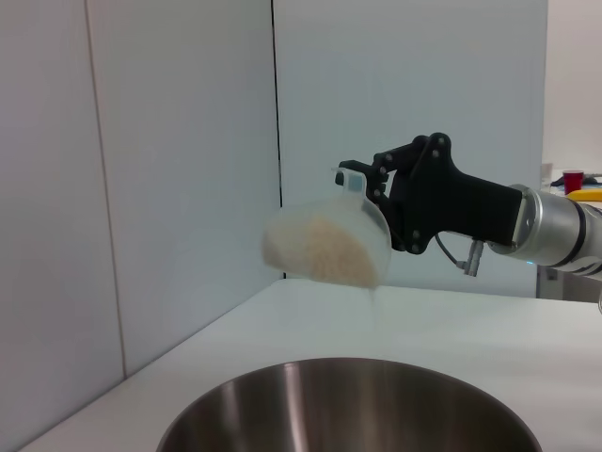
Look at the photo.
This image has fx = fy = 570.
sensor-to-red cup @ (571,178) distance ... 198.5 cm
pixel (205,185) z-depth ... 74.8 cm
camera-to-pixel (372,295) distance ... 87.5 cm
